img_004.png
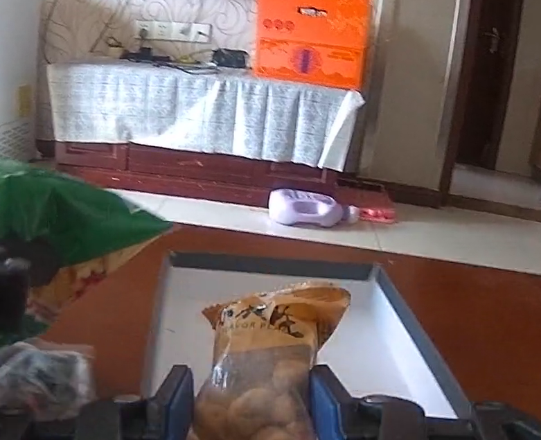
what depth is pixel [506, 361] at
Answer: 38 centimeters
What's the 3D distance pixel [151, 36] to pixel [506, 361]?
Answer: 242 centimeters
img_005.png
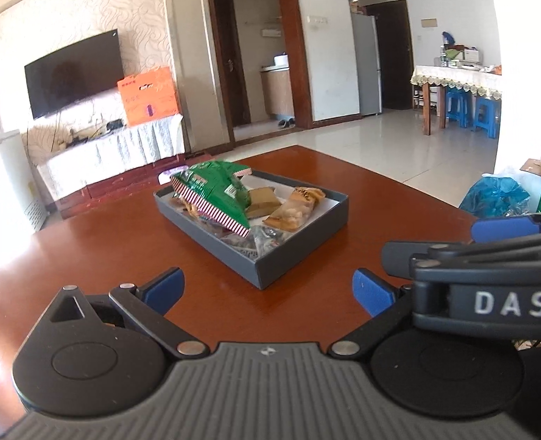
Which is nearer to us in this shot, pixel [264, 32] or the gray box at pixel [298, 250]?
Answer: the gray box at pixel [298, 250]
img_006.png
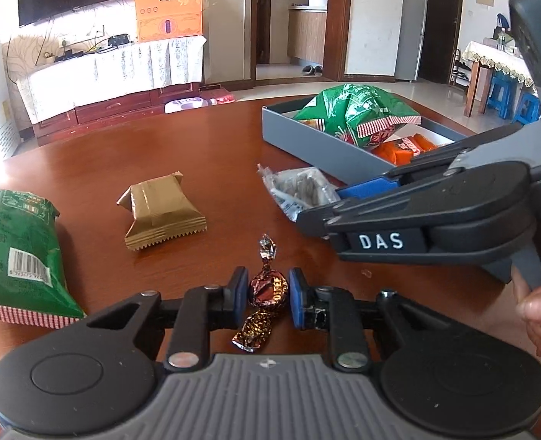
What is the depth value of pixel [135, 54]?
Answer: 144 centimeters
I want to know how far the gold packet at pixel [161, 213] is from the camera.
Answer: 19 centimeters
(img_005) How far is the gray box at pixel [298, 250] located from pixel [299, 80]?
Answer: 309 centimeters
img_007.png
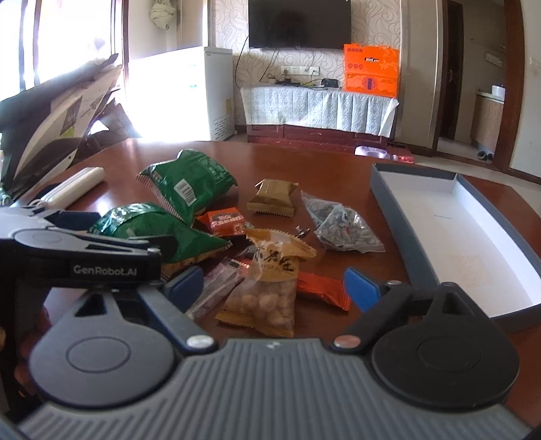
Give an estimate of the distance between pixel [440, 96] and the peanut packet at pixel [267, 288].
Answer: 258 centimeters
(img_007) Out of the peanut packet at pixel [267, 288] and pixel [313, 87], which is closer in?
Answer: the peanut packet at pixel [267, 288]
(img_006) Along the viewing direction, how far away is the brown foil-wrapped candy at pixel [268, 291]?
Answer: 14 centimeters
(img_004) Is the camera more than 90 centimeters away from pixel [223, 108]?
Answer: yep
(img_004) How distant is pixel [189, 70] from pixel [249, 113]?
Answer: 37 centimeters
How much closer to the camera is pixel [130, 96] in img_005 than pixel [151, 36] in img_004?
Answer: 79 centimeters
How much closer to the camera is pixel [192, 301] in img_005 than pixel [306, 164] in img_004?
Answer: 176 centimeters
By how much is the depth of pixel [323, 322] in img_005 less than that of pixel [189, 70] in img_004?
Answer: 186 centimeters
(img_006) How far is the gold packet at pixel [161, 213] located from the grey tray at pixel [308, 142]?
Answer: 16 centimeters
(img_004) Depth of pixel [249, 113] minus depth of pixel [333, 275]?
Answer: 159 centimeters
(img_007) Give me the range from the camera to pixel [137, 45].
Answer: 207 centimeters
